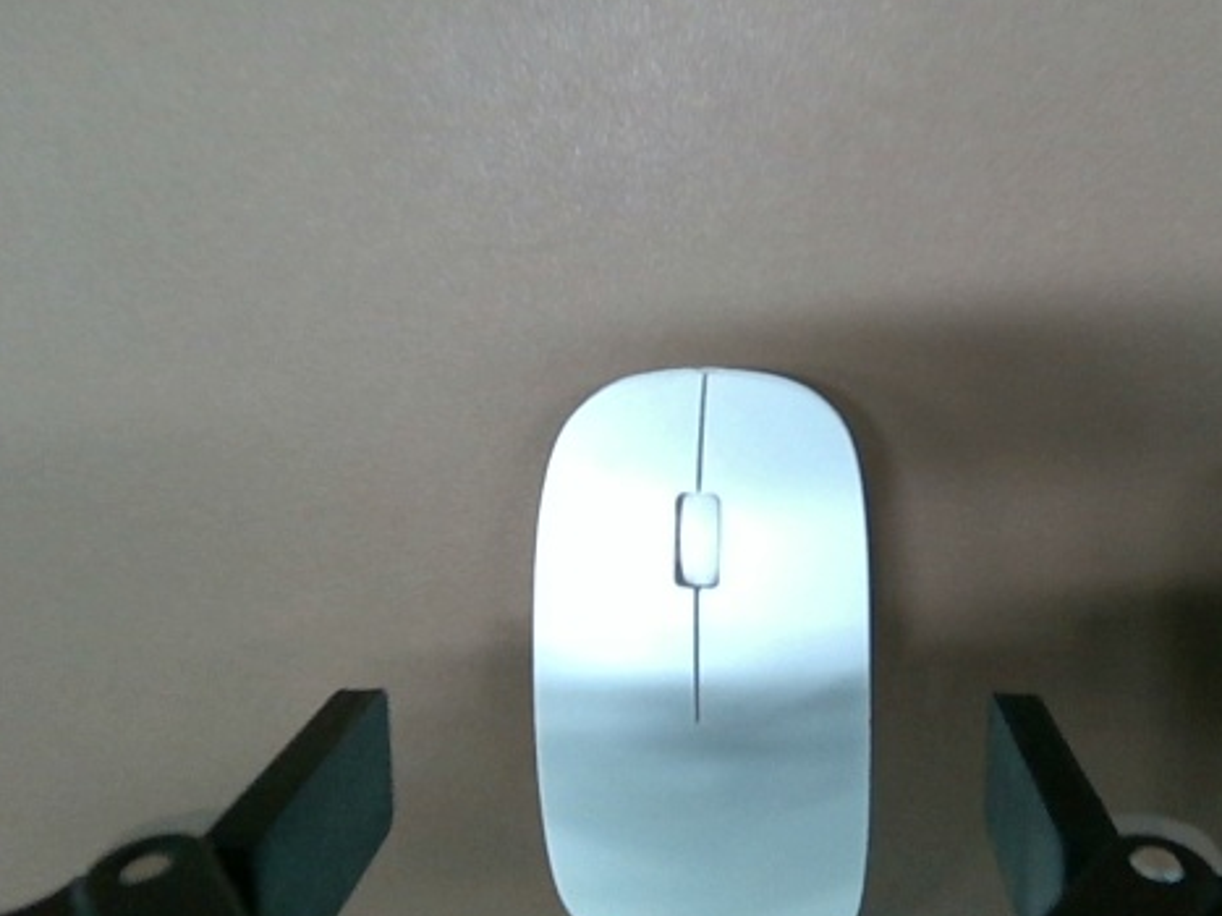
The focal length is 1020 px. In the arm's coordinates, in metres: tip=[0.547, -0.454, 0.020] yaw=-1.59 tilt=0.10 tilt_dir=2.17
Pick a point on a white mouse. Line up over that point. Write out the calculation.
White mouse: at (697, 652)
Where the gripper would land: (693, 706)
Offset right in the picture ≈ 0.001 m
Offset up in the picture ≈ 0.009 m
Picture right, in the arm's axes = (cos(yaw), sin(yaw)) = (cos(-1.59), sin(-1.59)) = (-0.019, -1.000)
Picture up, in the arm's axes = (-sin(yaw), cos(yaw)) = (1.000, -0.019)
Move = offset right · picture right + offset up · picture up = 0.001 · (-0.019, -1.000) + 0.009 · (1.000, -0.019) = (0.009, -0.001) m
New position = tip + move = (0.547, -0.454) + (0.009, -0.001) = (0.556, -0.455) m
Distance to move = √(0.009² + (-0.001)²) = 0.009 m
Lined up before moving (within 0.02 m)? 0.009 < 0.02, so yes
